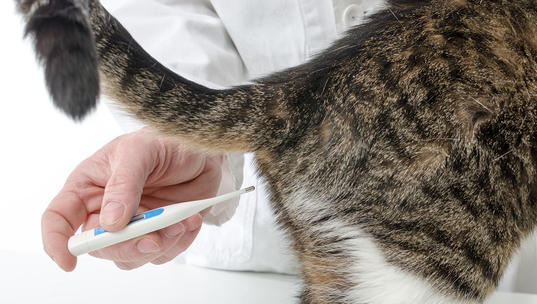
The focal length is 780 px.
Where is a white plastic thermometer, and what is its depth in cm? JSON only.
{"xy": [143, 223], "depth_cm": 49.6}
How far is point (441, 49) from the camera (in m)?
0.467
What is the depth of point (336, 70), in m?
0.486
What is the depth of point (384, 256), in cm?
46.8
